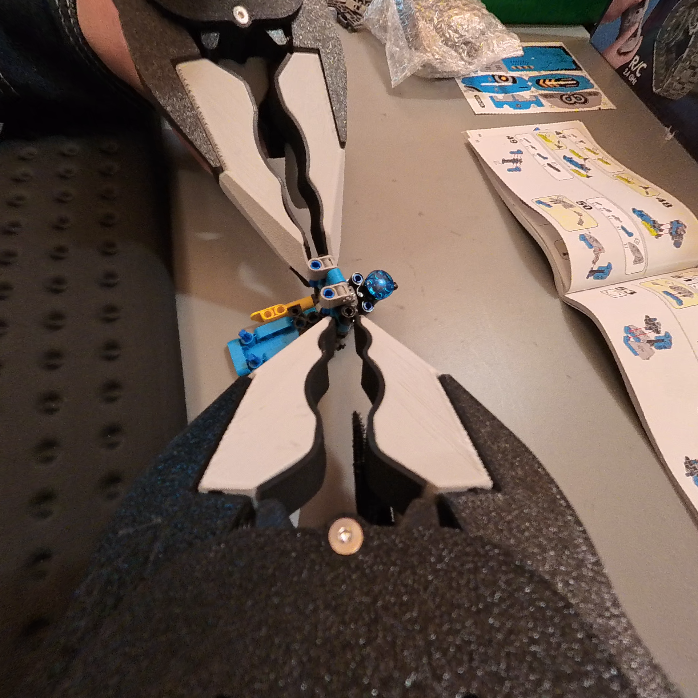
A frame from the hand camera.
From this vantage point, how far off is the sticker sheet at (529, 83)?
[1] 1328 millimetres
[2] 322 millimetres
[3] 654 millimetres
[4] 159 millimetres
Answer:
2
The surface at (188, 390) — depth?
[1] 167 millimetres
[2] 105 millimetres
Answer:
1
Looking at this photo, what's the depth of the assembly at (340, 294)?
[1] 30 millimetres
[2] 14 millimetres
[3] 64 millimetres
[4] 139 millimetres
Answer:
4
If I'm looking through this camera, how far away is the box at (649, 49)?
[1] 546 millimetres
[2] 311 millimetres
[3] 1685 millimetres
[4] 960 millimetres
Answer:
2
